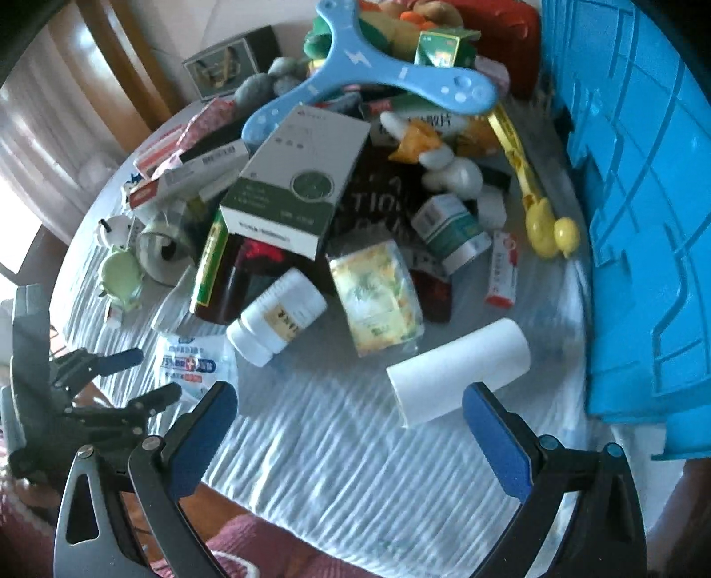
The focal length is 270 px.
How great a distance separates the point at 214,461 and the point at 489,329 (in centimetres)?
25.4

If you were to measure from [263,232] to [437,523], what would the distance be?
25.1 centimetres

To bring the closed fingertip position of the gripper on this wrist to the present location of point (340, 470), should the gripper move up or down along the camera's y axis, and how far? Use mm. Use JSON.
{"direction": "down", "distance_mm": 90}

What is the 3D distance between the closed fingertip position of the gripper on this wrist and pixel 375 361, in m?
0.085

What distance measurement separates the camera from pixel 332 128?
7.85 inches

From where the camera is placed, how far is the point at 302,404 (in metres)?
0.207

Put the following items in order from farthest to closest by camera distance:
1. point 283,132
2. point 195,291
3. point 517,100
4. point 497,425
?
point 517,100 → point 195,291 → point 283,132 → point 497,425

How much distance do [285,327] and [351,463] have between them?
0.115m

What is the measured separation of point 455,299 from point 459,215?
69 millimetres

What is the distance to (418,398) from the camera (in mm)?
161

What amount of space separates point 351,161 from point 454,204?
90 mm

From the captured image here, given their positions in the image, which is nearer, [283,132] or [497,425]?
[497,425]

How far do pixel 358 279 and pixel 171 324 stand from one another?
218mm

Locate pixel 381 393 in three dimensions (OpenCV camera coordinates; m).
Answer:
(0.024, 0.069, 0.201)

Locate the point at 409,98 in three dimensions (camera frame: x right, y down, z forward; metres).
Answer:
(0.061, -0.213, 0.222)

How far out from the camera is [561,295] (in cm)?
19.9

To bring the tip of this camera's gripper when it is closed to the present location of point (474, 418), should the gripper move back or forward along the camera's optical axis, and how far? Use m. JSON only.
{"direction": "back", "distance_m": 0.034}

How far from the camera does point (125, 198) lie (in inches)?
14.42

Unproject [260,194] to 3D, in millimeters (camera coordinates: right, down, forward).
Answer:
(-61, -73, 167)

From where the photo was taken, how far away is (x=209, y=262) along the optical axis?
207 mm

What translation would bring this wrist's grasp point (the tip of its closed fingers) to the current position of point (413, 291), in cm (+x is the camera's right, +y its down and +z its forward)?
(4.2, -4.5, 5.8)

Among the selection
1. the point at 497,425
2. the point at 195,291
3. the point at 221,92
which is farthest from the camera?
the point at 221,92

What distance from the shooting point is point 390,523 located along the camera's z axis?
157 mm

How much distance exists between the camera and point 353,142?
19.8 cm

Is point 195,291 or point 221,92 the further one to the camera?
point 221,92

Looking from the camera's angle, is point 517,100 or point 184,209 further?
point 517,100

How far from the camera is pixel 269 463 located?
19.0 cm
